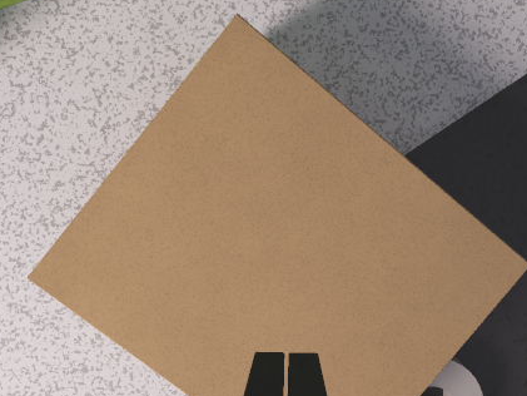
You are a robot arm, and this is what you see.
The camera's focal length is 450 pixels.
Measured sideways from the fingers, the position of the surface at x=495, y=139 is 14 cm right.
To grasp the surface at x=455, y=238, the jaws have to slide right.
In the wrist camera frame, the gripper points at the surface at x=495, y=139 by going up.
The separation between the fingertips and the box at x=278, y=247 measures 11 cm.
